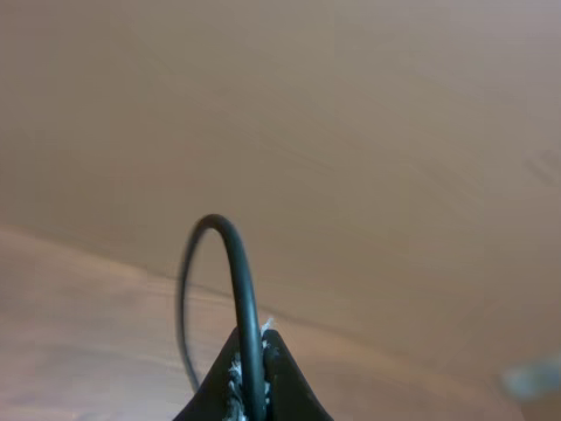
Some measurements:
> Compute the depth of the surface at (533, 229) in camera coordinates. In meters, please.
0.642
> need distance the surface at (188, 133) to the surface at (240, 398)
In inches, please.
19.2
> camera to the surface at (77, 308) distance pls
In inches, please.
22.7
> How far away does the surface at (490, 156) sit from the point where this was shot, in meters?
0.545
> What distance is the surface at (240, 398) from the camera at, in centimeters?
6.3
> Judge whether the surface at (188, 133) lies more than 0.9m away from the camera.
No.
